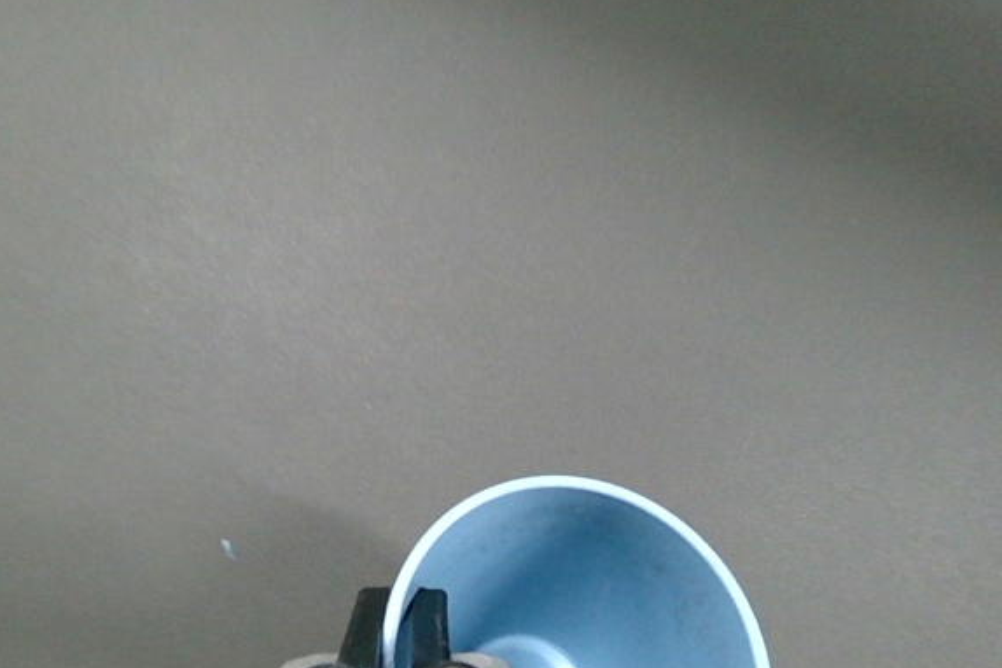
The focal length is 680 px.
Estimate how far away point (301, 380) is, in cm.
28.7
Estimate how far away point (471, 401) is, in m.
0.29
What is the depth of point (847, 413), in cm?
28.8
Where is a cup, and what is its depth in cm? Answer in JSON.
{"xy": [602, 609], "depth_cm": 19.2}
